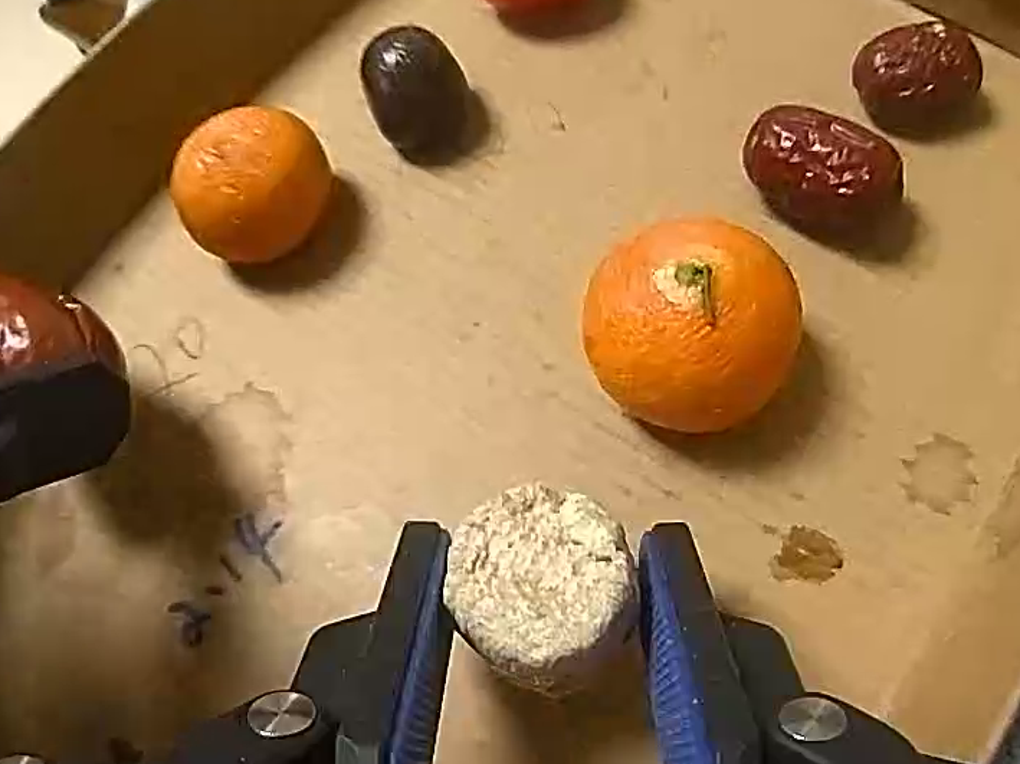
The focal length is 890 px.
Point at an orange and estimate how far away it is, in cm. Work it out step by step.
Location: (689, 311)
Edges: (581, 325), (802, 325)
Size in the image = 802 - 581 = 221 px
True size ≈ 3.4 cm
Distance = focal length × true size / size in the image = 890 × 3.4 / 221 = 13.7 cm
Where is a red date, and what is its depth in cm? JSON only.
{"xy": [817, 167], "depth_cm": 15.2}
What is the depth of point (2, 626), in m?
0.145
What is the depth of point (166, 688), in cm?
13.5
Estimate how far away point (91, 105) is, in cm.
17.8
